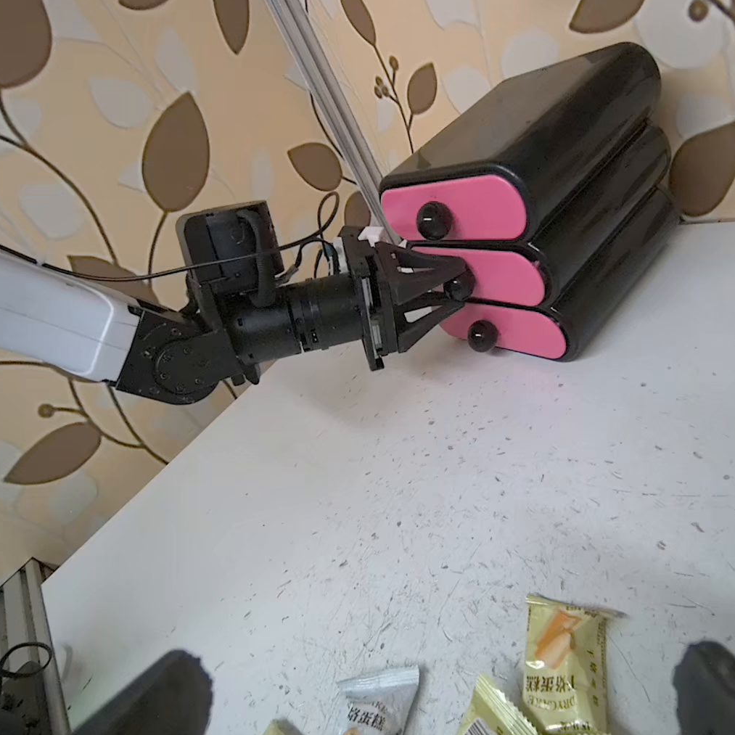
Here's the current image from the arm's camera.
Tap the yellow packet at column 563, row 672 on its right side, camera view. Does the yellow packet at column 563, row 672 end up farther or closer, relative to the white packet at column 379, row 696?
closer

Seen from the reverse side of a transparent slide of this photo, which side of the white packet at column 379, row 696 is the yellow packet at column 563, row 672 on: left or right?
left

